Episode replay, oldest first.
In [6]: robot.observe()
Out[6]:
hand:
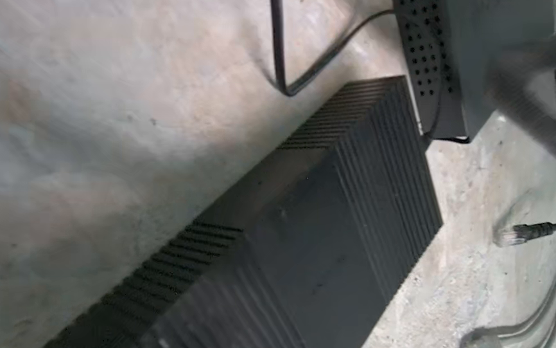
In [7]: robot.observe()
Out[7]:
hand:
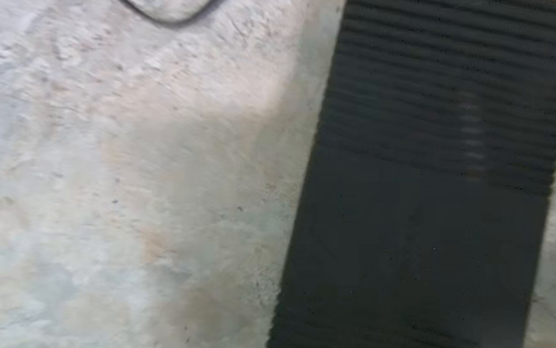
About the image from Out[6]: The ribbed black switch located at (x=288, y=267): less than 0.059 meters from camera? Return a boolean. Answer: false
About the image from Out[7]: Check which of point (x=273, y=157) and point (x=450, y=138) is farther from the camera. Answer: point (x=273, y=157)
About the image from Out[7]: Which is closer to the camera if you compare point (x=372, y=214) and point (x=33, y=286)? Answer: point (x=372, y=214)
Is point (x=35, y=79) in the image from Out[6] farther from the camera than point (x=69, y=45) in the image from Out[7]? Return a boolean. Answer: false
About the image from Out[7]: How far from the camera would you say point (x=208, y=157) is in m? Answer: 0.154
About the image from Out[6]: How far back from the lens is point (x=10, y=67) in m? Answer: 0.103
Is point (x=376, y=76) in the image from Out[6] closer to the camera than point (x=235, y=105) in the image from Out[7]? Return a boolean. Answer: false
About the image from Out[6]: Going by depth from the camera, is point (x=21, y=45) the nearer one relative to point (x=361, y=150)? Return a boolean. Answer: true
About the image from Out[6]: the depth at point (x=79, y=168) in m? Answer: 0.111
